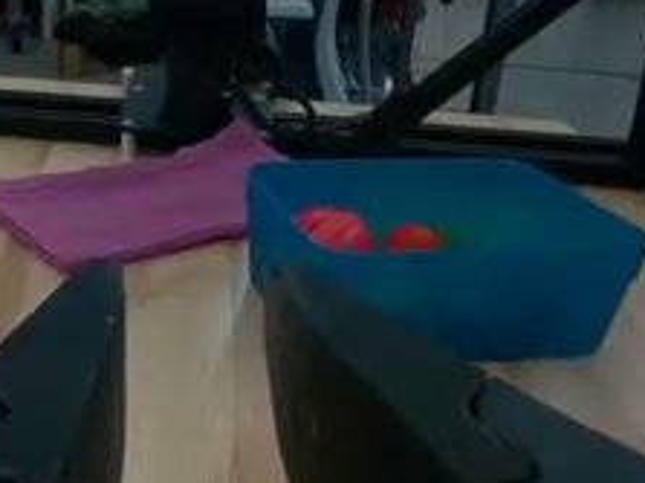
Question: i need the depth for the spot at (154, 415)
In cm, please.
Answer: roughly 42.2 cm

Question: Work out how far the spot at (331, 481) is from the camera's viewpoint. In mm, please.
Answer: roughly 90 mm

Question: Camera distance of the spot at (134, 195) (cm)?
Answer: roughly 63.0 cm

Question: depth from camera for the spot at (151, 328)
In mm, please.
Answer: roughly 491 mm

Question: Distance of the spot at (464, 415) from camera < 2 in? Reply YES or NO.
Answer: NO

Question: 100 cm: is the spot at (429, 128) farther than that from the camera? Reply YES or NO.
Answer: NO

